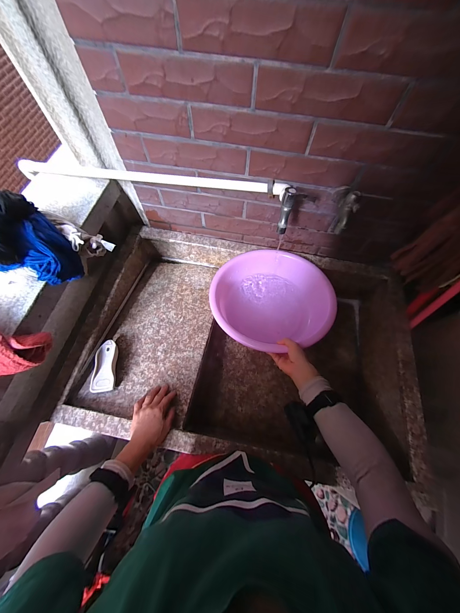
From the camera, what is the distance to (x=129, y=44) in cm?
36.1

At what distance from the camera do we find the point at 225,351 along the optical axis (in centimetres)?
79.6

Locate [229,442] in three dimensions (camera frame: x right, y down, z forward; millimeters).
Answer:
(-1, 309, 505)

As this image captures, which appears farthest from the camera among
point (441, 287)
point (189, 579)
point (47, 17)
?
point (441, 287)

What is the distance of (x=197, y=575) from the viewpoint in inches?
7.46

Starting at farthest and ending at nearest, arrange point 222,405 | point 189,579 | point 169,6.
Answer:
point 222,405
point 169,6
point 189,579

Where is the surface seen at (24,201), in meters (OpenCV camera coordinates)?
(-0.418, -0.214, 0.451)

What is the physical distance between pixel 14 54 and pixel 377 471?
0.925m

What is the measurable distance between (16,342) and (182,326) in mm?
378

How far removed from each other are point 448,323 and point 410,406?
0.236 meters

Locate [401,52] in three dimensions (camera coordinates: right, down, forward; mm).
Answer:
(243, -361, 315)

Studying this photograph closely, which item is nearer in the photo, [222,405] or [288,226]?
[288,226]

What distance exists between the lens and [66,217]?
542 mm

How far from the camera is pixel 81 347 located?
1.896 feet

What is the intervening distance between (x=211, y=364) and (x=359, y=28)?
784 mm

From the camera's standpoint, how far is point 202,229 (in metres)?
0.715

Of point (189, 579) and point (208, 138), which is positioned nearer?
point (189, 579)

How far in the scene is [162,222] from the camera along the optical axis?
28.55 inches

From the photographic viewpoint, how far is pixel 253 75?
14.43 inches

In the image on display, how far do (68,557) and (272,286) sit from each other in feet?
2.238

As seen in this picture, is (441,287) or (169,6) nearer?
(169,6)

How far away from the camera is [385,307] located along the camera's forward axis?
2.246ft

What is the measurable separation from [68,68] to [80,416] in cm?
71.0
